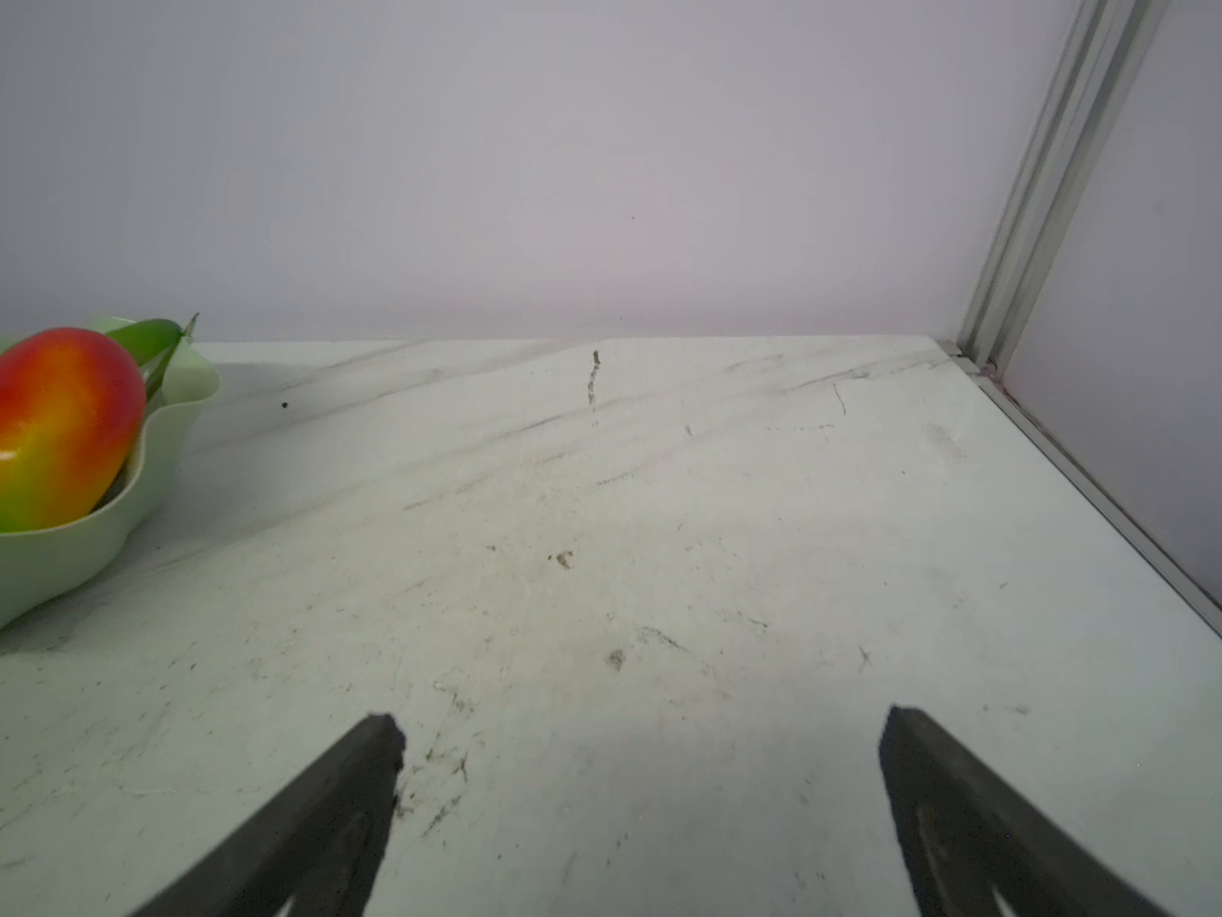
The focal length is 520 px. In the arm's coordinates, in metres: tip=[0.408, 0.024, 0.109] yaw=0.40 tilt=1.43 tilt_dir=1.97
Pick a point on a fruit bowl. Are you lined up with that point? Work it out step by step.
Fruit bowl: at (46, 562)
Going straight down, the gripper lands: below the picture
Gap right in the picture ~ -0.228 m
Gap up in the picture ~ 0.093 m
Picture right, in the arm's axes = (cos(yaw), sin(yaw)) = (cos(0.40), sin(0.40)) = (0.921, 0.389)
Picture up, in the arm's axes = (-sin(yaw), cos(yaw)) = (-0.389, 0.921)
Move = gap right * picture right + gap up * picture up = -0.228 * (0.921, 0.389) + 0.093 * (-0.389, 0.921) = (-0.246, -0.003) m
Target = tip + move = (0.408, 0.024) + (-0.246, -0.003) = (0.162, 0.021) m
Length of the move = sqrt((-0.246)**2 + (-0.003)**2) = 0.246 m
Lined up (within 0.02 m)? 0.246 >= 0.02, so no
